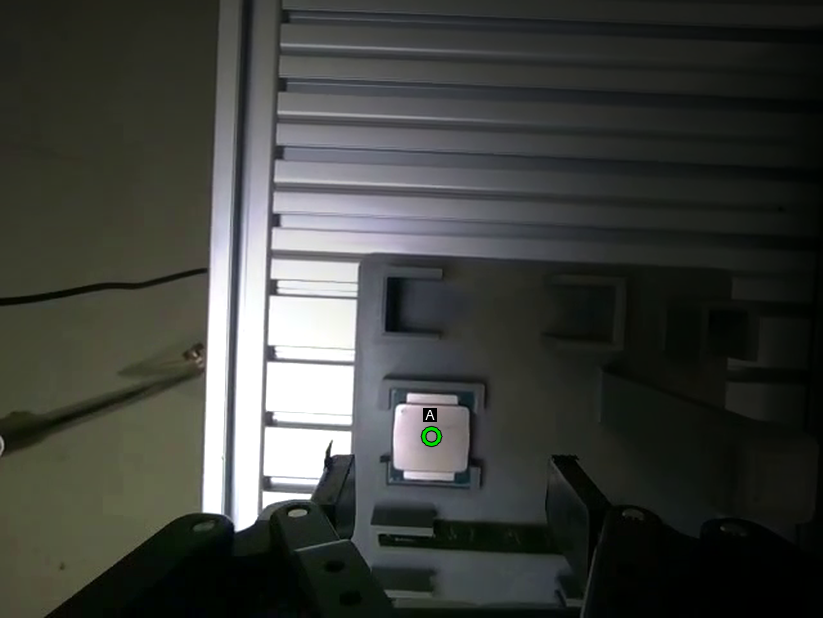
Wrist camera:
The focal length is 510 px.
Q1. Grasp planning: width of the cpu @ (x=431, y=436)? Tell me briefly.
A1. The cpu @ (x=431, y=436): about 0.043 m.

